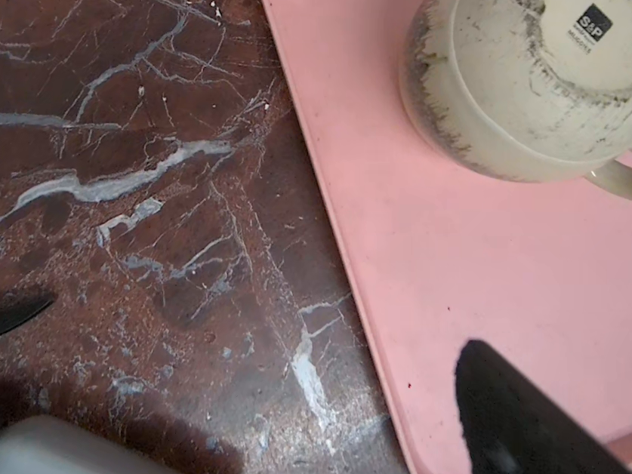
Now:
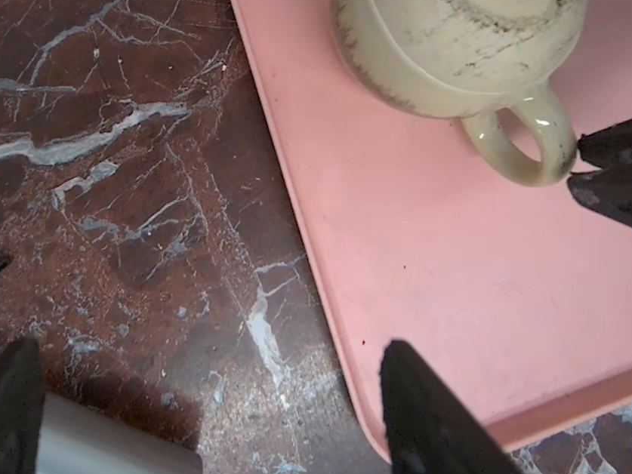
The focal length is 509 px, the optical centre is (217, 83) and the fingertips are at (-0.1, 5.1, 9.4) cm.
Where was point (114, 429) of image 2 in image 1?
out of view
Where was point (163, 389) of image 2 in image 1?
[208, 433]
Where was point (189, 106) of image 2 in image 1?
[232, 145]
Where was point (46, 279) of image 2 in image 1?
[90, 318]
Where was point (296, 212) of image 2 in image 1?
[341, 251]
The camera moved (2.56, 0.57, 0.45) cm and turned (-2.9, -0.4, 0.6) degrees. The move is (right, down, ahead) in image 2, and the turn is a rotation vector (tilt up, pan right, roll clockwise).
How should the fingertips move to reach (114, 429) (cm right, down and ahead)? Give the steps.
Match in image 1: out of view, so can't triangulate
Depth by eye ~ 22.5 cm
Right of the camera ~ -4.6 cm
Down from the camera ~ 14.3 cm
From the fingertips = (right, down, depth) - fingertips = (-4.6, 14.3, 22.5) - (-0.1, 5.1, 9.4) = (-4.5, 9.2, 13.1) cm
Would closing now pinch that exact spot? no
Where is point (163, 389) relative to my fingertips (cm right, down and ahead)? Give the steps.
Match in image 1: (208, 433)
Lens distortion: small
Corrected for the turn = (208, 433) rotated by (2.9, 0.4, -0.6) degrees = (215, 396)
Shift in x = 215 - 163 = 52 px
Pixels from centre = 215 - 217 = -2 px
Depth = (focal length * move right - pixels from centre * move ahead) / shift = (509 * 2.56 - (-2) * 0.45) / 52 = (1303.04 - (-0.9)) / 52 = 1303.94 / 52 = 25.1 cm
Right of the camera ~ -2.7 cm
Down from the camera ~ 14.1 cm
From the fingertips = (right, down, depth) - fingertips = (-2.7, 14.1, 25.1) - (-0.1, 5.1, 9.4) = (-2.6, 9.0, 15.7) cm
Would closing now pinch that exact spot? no
